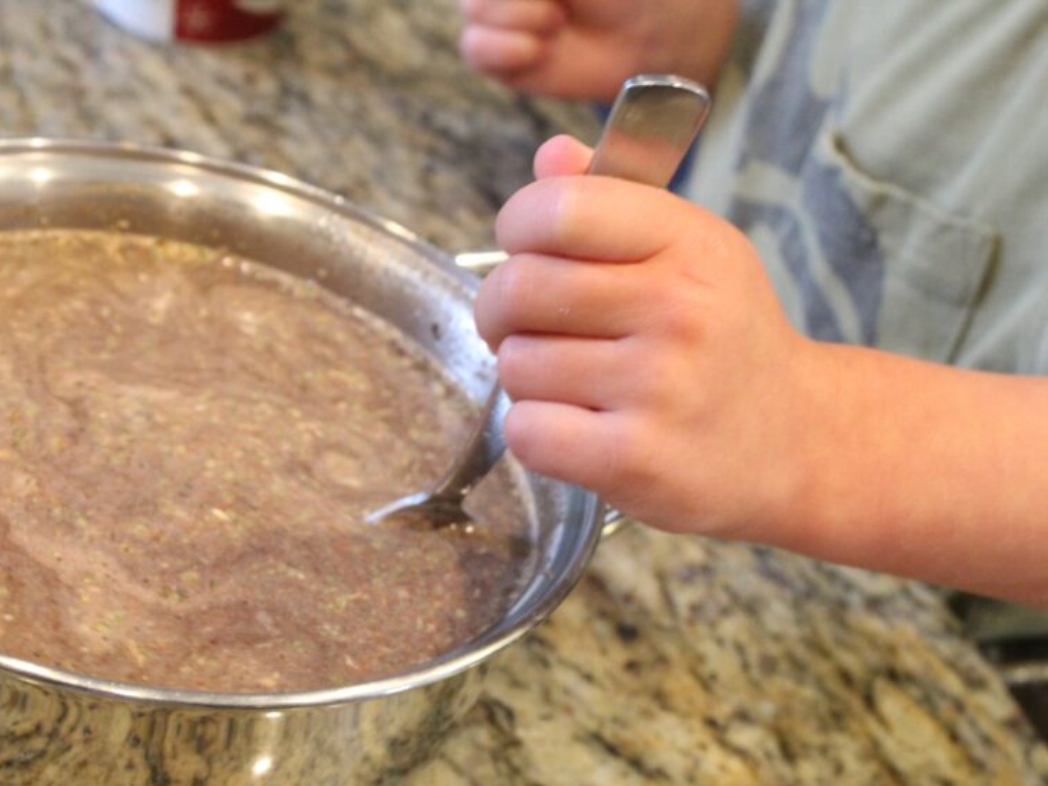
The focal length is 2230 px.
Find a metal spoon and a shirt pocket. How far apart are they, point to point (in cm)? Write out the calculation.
Metal spoon: at (618, 154), depth ≈ 54.6 cm
Shirt pocket: at (897, 251), depth ≈ 80.0 cm
Gap across the image ≈ 12.6 cm
Depth gap = 80.0 − 54.6 = 25.4 cm
Total distance = √(gap across the image² + depth gap²) = √(12.6² + 25.4²) = 28.4 cm
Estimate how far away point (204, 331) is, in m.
0.673
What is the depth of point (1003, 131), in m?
0.751
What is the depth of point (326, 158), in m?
0.885
